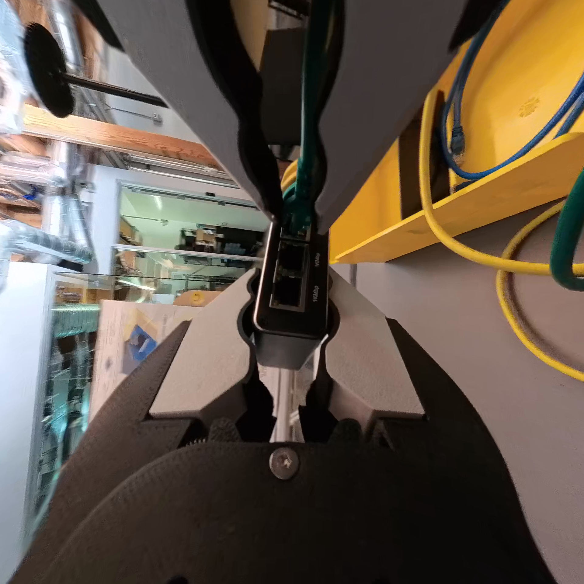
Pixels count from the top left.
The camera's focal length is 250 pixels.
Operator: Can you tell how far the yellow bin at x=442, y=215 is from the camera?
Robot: Estimated at 0.212 metres.
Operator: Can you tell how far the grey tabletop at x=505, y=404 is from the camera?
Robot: Estimated at 0.228 metres.
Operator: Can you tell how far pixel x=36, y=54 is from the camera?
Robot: Estimated at 1.259 metres.
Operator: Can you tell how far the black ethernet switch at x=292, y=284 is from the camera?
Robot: Estimated at 0.098 metres.
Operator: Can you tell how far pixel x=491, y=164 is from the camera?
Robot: Estimated at 0.251 metres.
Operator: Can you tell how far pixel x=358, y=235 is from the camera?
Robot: Estimated at 0.398 metres.
